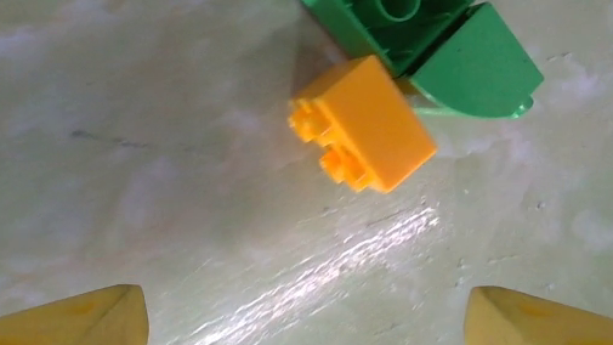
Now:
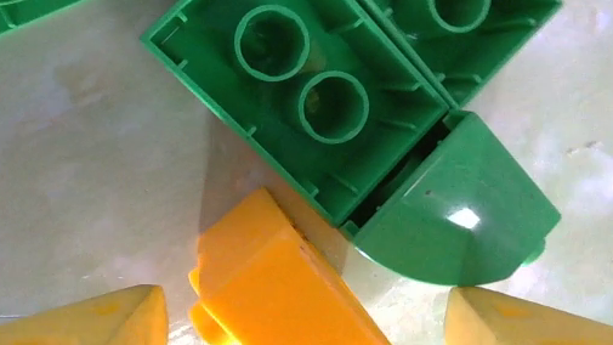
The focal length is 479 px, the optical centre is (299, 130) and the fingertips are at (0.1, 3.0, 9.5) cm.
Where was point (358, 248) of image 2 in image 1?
[415, 80]
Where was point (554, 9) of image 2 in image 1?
out of view
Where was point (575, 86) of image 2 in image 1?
[552, 11]
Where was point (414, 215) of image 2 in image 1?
[450, 64]
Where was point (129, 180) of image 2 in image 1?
[244, 54]
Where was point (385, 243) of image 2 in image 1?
[432, 79]
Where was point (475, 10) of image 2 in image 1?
out of view
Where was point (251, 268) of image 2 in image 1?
[349, 79]
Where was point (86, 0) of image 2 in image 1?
out of view
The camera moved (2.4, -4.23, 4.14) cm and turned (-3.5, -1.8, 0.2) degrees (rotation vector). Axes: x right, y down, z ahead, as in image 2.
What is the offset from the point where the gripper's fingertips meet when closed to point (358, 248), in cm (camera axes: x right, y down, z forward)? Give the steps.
In image 1: (415, 80)
Lens distortion: small
With the camera's turn undone = (415, 80) rotated by (3.5, 1.8, -0.2) degrees = (432, 49)
Parallax in y = 49 - 248 = -199 px
Pixels from centre = 49 - 130 = -81 px
Depth = (focal length * move down - pixels from centre * move ahead) / parallax = (479 * (-4.23) - (-81) * 4.14) / (-199) = (-2026.17 - (-335.34)) / (-199) = -1690.83 / (-199) = 8.5 cm
Right of the camera = (x - centre x) * depth / focal length = (358 - 299) * 8.5 / 479 = 1.0 cm
Down from the camera = (y - centre y) * depth / focal length = (248 - 130) * 8.5 / 479 = 2.1 cm
From the fingertips = (right, down, depth) - fingertips = (1.0, 2.1, 8.5) - (0.1, 3.0, 9.5) = (0.9, -0.9, -1.0) cm
Between the fingers? maybe
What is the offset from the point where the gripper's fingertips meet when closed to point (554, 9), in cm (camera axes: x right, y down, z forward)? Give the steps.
In image 1: out of view, so can't triangulate
Depth: about 9.4 cm
Right of the camera = (x - centre x) * depth / focal length = (554 - 299) * 9.4 / 479 = 5.0 cm
Down from the camera = (y - centre y) * depth / focal length = (9 - 130) * 9.4 / 479 = -2.4 cm
From the fingertips = (right, down, depth) - fingertips = (5.0, -2.4, 9.4) - (0.1, 3.0, 9.5) = (4.9, -5.4, -0.1) cm
Between the fingers? no
